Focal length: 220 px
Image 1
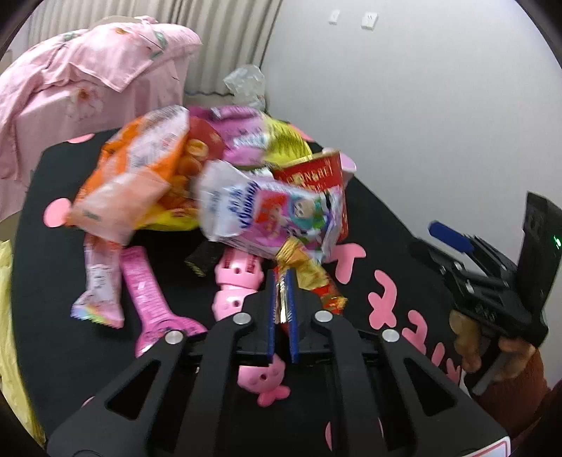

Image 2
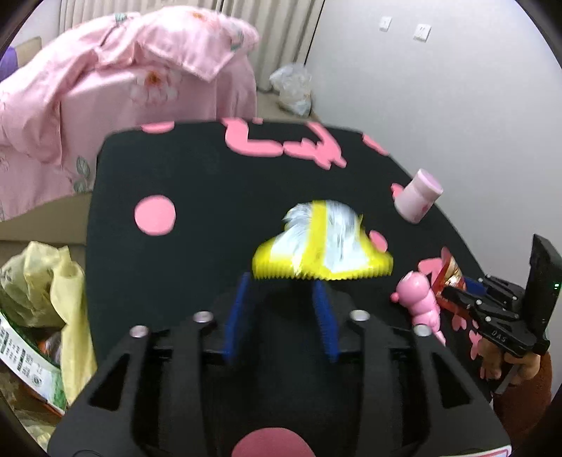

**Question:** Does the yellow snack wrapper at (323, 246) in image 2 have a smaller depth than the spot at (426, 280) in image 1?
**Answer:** yes

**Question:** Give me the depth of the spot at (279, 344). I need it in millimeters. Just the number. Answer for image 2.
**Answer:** 132

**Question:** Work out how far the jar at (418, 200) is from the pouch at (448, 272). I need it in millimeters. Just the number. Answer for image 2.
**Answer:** 115

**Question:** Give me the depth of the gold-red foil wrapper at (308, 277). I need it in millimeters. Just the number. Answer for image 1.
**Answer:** 132

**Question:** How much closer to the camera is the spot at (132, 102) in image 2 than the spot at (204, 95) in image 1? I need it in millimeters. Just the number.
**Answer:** 1526

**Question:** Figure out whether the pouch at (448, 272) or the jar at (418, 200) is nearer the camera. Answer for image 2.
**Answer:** pouch

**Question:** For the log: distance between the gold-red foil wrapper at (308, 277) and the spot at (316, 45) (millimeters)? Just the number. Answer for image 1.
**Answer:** 1385

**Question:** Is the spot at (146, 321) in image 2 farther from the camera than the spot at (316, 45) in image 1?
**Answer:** no

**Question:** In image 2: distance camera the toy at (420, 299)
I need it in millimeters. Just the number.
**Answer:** 154

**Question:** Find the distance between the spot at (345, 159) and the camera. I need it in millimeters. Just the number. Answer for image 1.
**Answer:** 260

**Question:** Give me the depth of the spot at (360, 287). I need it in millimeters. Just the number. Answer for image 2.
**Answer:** 181

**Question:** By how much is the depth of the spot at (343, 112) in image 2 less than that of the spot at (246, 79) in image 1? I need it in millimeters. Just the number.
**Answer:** 192

